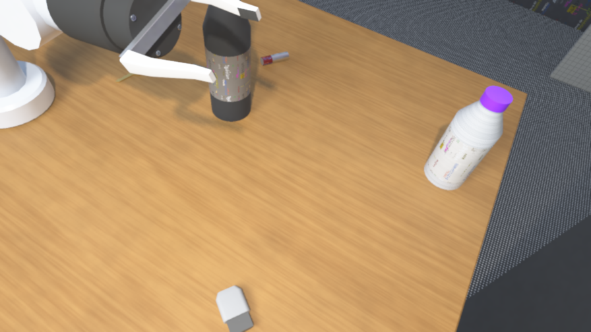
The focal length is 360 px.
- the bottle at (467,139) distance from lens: 43 cm
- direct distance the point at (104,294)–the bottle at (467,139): 44 cm
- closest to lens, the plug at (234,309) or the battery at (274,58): the plug
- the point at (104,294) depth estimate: 38 cm
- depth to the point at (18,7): 34 cm
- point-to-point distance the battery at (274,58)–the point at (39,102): 36 cm
